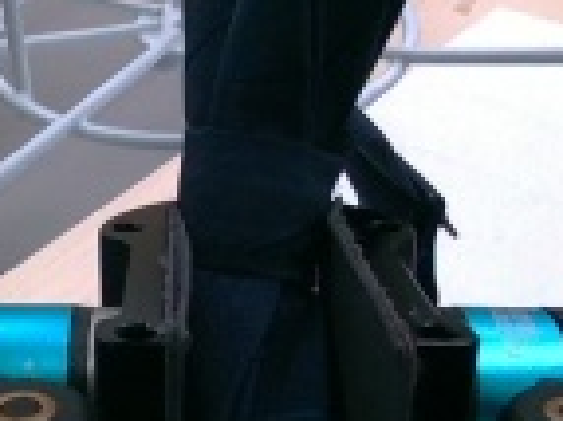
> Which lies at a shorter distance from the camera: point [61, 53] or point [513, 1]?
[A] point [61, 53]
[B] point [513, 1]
B
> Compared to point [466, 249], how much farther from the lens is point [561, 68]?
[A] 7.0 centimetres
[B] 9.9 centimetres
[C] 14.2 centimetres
C
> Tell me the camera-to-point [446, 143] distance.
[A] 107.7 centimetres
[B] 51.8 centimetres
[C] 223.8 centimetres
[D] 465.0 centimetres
B
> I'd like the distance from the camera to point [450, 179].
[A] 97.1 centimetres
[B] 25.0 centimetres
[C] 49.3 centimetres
C
